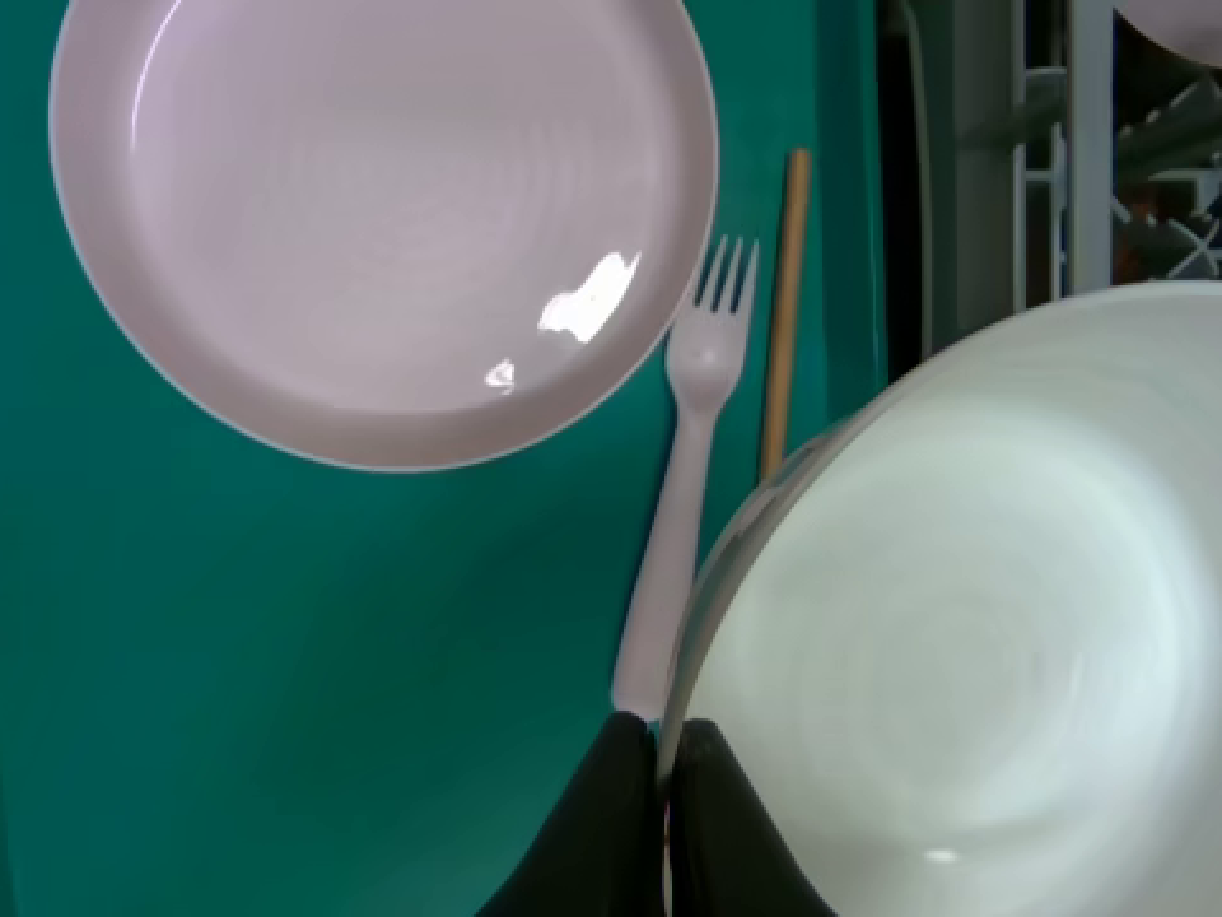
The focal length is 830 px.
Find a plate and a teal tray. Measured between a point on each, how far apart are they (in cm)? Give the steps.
Plate: pixel (385, 187), depth ≈ 25.2 cm
Teal tray: pixel (255, 653), depth ≈ 26.4 cm
Offset in the image plane ≈ 15.2 cm
Depth offset = 26.4 - 25.2 = 1.2 cm
Total distance = √(offset in the image plane² + depth offset²) = √(15.2² + 1.2²) = 15.2 cm
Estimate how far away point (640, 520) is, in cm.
27.4
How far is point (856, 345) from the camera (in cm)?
27.0
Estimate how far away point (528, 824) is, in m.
0.28
